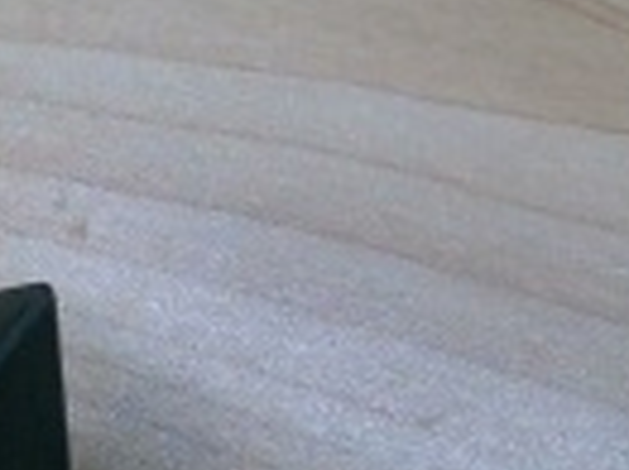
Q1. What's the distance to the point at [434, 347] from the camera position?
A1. 110 mm

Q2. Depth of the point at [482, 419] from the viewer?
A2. 106 mm

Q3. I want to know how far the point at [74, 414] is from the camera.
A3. 107 mm

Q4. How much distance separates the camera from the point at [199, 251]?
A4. 117 mm

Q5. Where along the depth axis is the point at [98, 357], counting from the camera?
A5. 111 mm

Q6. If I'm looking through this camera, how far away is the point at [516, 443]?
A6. 104 mm

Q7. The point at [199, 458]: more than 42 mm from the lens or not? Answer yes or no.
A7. yes

